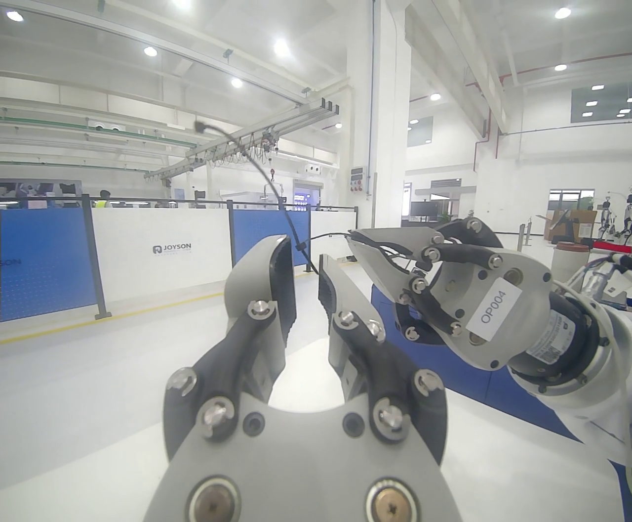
The spot at pixel column 259, row 281 vs the spot at pixel column 435, row 299, which is nearer the lens? the spot at pixel column 259, row 281
What is the distance between the camera and the spot at pixel column 151, row 246? In millimeters, please. No need to be exact. Say it as you would aloud. two thousand five hundred forty-one millimetres
At what distance from the camera does the spot at pixel column 529, row 275 appear? In millimeters, please. No need to be exact. Say it as you would aloud. one hundred thirty-three millimetres
